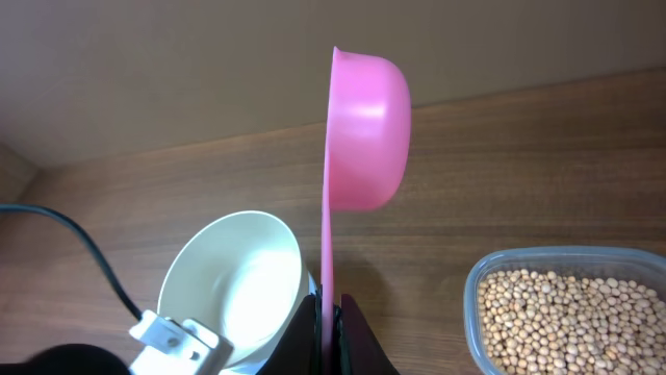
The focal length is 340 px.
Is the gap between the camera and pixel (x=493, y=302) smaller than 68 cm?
yes
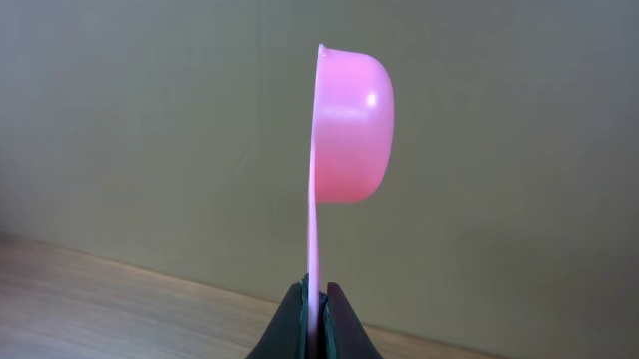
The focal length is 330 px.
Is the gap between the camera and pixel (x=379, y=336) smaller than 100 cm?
yes
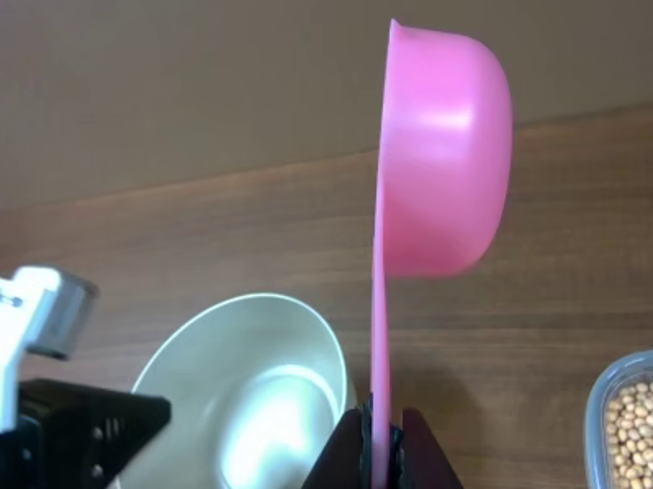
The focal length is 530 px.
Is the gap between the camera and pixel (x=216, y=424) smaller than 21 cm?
no
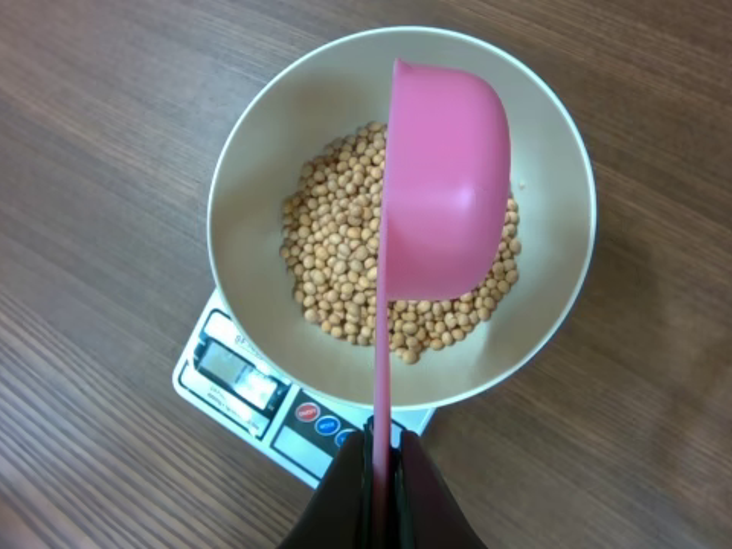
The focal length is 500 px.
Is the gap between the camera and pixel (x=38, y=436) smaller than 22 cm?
no
